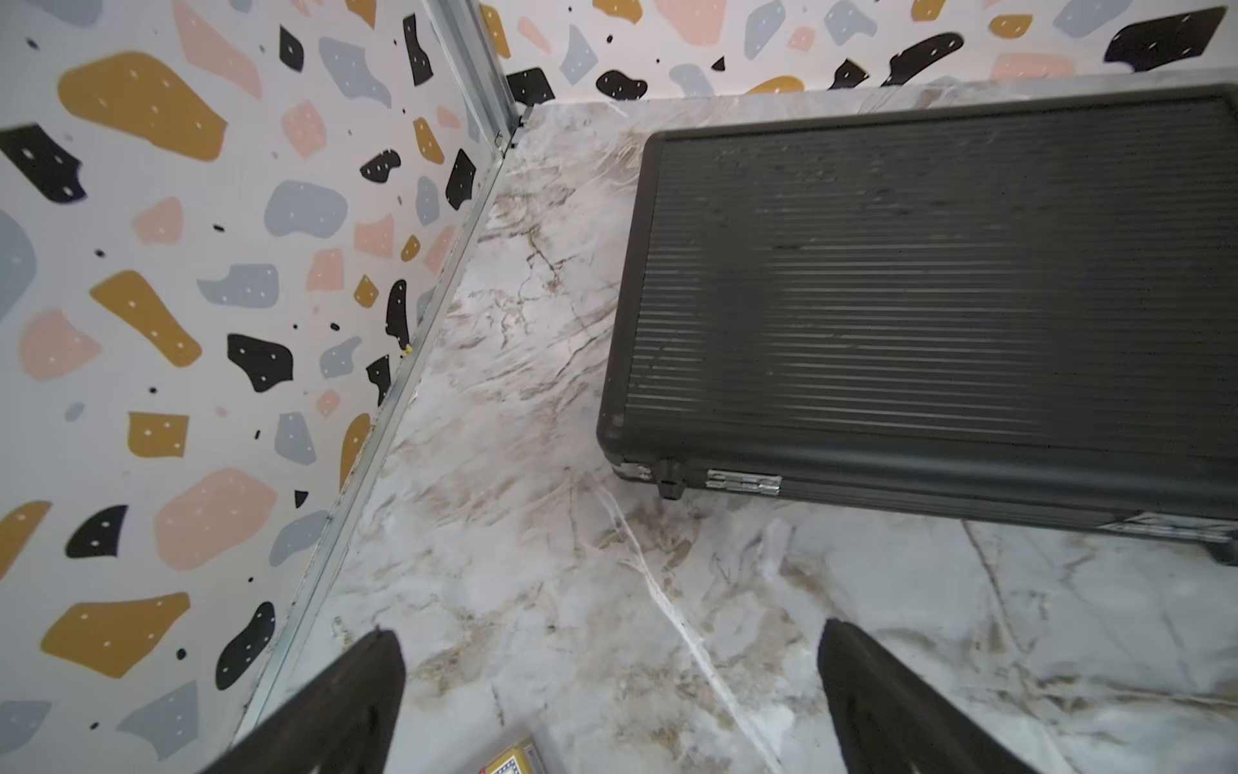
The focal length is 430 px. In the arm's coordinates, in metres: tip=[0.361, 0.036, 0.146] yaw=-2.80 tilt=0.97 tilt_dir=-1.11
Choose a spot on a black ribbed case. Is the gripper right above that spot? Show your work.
Black ribbed case: at (937, 302)
Going straight down, the gripper lands at: (661, 651)
Gap right in the image ~ 0.135 m
Gap up in the image ~ 0.128 m
Image right, in the arm's axes = (cos(yaw), sin(yaw)) = (cos(-2.80), sin(-2.80)) = (-0.942, -0.335)
Image up, in the arm's axes = (-sin(yaw), cos(yaw)) = (0.335, -0.942)
Move = gap right * image right + gap up * image up = 0.135 * (-0.942, -0.335) + 0.128 * (0.335, -0.942) = (-0.084, -0.166) m
Target = tip + move = (0.361, 0.036) + (-0.084, -0.166) = (0.277, -0.130) m
Distance to move = sqrt((-0.084)**2 + (-0.166)**2) = 0.186 m
Lined up (within 0.02 m)? 0.186 >= 0.02, so no
